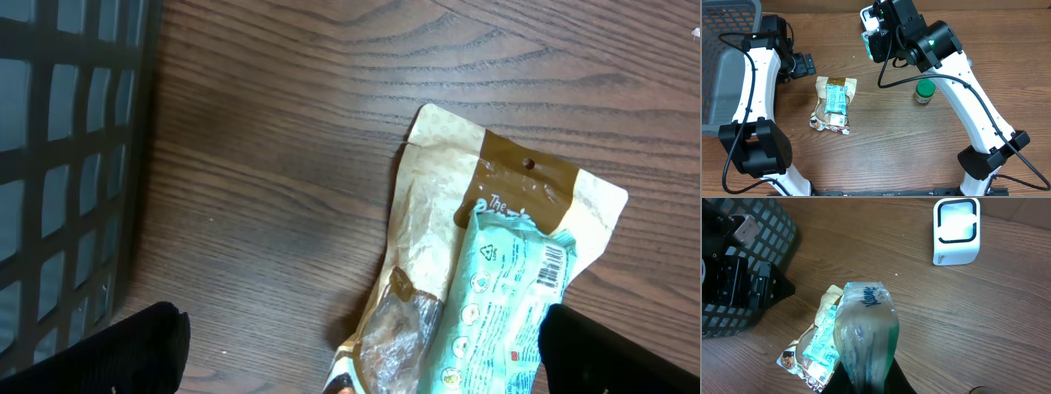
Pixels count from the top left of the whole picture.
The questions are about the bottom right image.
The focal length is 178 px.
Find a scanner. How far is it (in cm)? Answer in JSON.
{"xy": [955, 231], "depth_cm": 35.6}
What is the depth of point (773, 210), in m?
0.391
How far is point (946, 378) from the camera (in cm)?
35.5
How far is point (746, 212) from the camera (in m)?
0.340
